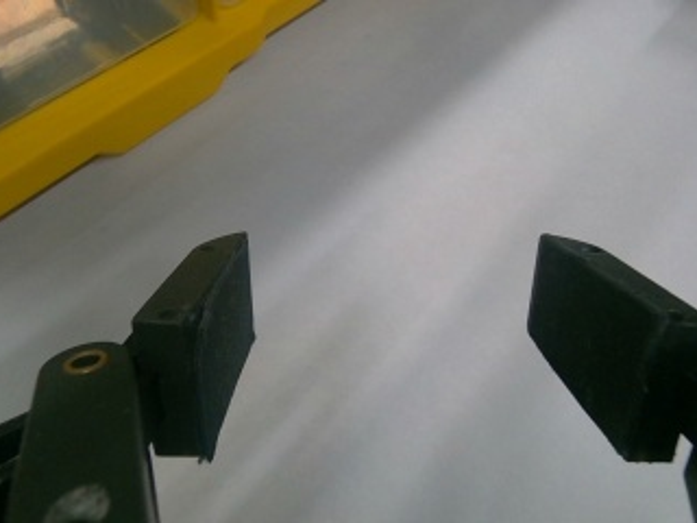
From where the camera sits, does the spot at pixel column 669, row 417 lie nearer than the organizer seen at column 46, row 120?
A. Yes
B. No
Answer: A
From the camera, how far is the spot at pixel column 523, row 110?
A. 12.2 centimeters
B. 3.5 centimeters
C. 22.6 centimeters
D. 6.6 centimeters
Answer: C
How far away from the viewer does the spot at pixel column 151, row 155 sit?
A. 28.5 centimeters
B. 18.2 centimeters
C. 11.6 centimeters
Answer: B
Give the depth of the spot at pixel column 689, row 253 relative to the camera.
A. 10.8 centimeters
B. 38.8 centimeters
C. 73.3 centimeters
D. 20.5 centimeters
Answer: D
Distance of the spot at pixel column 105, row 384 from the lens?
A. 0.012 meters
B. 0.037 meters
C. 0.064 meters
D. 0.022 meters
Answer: C
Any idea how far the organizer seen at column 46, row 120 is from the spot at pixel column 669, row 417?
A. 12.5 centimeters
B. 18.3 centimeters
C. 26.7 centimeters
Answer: B
